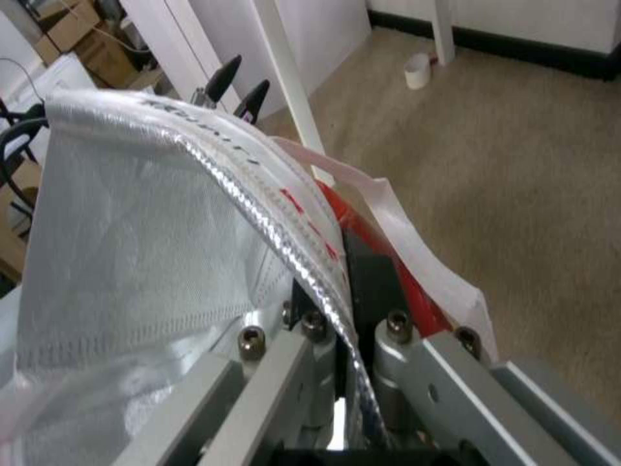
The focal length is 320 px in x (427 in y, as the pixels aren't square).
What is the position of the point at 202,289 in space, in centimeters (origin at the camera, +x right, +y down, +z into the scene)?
(-7.0, 2.7, 19.9)

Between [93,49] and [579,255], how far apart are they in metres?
3.485

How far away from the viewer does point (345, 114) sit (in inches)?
46.45

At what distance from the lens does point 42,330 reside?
16.2 centimetres

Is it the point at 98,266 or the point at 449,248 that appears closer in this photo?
the point at 98,266

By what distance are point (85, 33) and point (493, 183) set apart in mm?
3296

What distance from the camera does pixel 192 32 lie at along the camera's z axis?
1196 mm

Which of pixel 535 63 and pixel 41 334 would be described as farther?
pixel 535 63

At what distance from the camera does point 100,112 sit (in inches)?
5.17

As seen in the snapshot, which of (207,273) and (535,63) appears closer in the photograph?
(207,273)

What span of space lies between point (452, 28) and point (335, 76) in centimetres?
47.1

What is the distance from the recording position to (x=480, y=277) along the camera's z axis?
667 mm

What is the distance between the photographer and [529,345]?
56.7 cm

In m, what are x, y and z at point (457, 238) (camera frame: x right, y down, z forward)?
(0.340, 0.008, 0.735)

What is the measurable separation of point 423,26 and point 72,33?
2.944 metres

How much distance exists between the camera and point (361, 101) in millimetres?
1171

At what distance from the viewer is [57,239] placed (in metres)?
0.163

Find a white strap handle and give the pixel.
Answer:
(400, 227)
